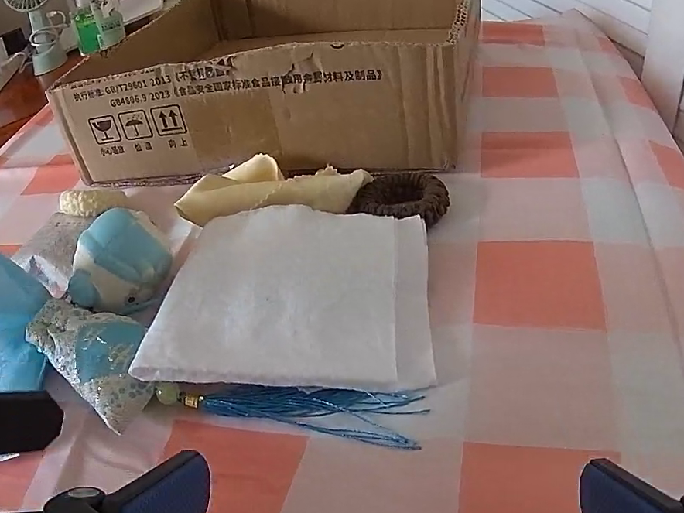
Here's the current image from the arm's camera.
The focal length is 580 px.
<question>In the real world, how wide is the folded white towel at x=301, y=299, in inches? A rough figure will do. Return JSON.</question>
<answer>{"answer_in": 4}</answer>
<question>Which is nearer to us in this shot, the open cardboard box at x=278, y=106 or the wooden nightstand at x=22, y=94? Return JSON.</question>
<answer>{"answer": "open cardboard box"}</answer>
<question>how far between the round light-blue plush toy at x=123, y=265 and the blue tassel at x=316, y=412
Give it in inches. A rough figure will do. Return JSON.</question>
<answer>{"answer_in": 4}</answer>
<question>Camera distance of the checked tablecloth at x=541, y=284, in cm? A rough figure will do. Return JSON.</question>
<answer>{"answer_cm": 25}</answer>
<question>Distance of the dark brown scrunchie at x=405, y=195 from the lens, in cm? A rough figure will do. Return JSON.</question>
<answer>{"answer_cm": 30}</answer>
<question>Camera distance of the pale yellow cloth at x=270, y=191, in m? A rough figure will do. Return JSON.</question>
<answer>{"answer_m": 0.27}</answer>
